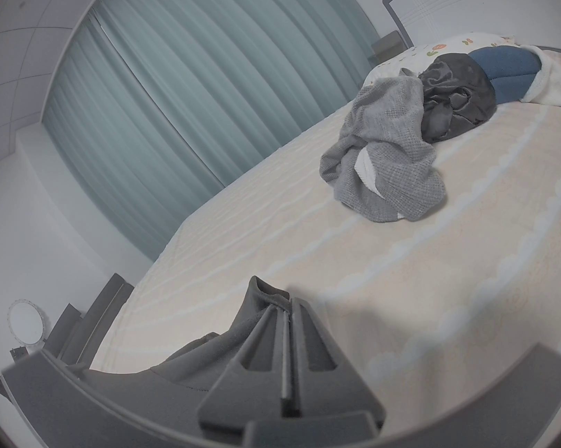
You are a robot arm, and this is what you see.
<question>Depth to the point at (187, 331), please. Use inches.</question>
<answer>10.1 in</answer>
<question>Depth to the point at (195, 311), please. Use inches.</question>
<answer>11.3 in</answer>
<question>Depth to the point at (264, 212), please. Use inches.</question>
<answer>16.2 in</answer>
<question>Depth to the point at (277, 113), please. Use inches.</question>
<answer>46.5 in</answer>
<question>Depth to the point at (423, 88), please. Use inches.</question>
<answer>7.1 in</answer>
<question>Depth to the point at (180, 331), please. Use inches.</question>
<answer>10.5 in</answer>
